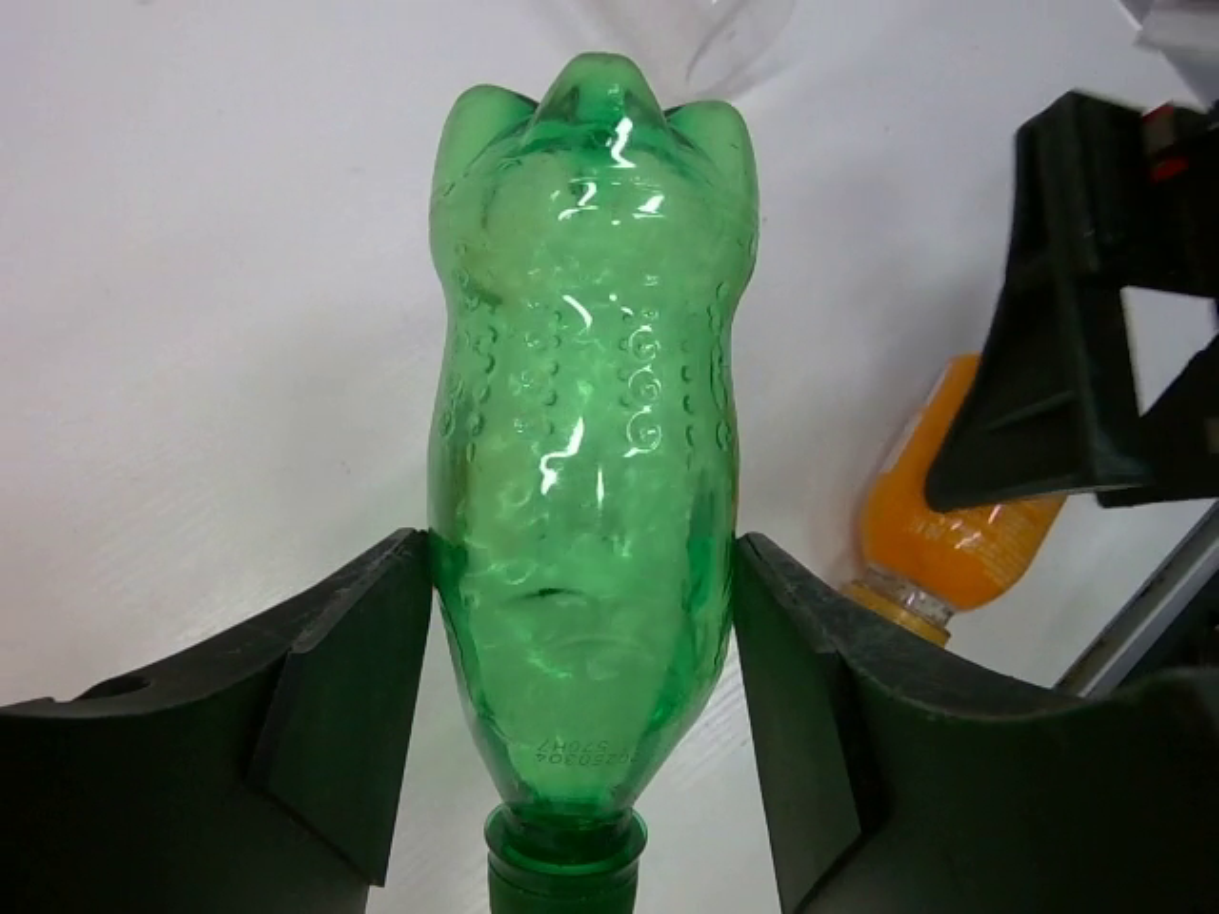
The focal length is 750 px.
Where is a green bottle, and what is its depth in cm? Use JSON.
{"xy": [595, 214], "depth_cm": 11.7}
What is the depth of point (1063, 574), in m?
0.34
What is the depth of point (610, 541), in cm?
11.8
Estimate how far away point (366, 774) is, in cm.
10.9
